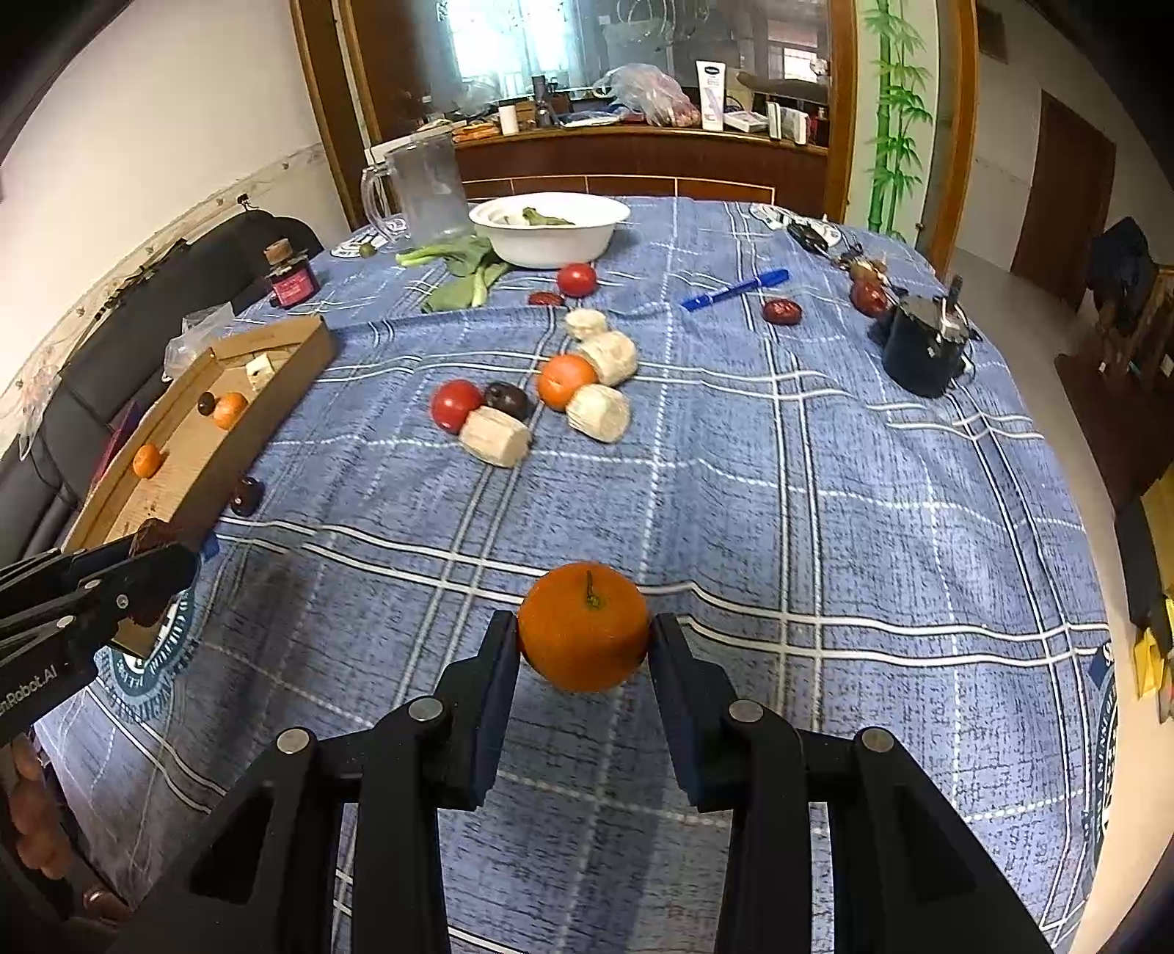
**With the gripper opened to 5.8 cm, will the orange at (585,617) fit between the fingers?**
yes

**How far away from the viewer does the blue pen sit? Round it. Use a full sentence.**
In this image, the depth of the blue pen is roughly 34 cm.

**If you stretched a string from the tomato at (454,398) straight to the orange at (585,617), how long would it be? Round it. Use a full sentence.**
Going straight from the tomato at (454,398) to the orange at (585,617) covers 17 cm.

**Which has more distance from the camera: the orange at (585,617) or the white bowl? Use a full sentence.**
In this photo, of the white bowl and the orange at (585,617), the more distant one is the white bowl.

